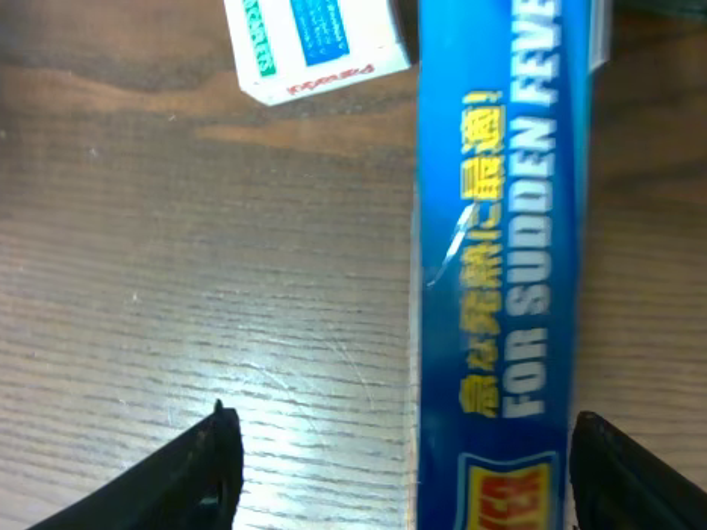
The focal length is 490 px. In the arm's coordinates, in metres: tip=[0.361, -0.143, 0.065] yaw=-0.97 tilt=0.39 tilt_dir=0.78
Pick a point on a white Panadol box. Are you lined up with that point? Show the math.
White Panadol box: pixel (314, 46)
Where the gripper would land: (423, 360)
Offset right in the image ≈ -0.031 m
Offset up in the image ≈ 0.099 m
Image right, in the arm's axes = (cos(yaw), sin(yaw)) = (cos(-0.97), sin(-0.97)) = (0.565, -0.825)
Image up, in the arm's axes = (-sin(yaw), cos(yaw)) = (0.825, 0.565)
Move = offset right × image right + offset up × image up = -0.031 × (0.565, -0.825) + 0.099 × (0.825, 0.565) = (0.064, 0.082) m
New position = tip + move = (0.361, -0.143) + (0.064, 0.082) = (0.425, -0.061) m
Distance to move = √(0.064² + 0.082²) = 0.104 m
Lined up (within 0.02 m)? 0.104 ≥ 0.02, so no
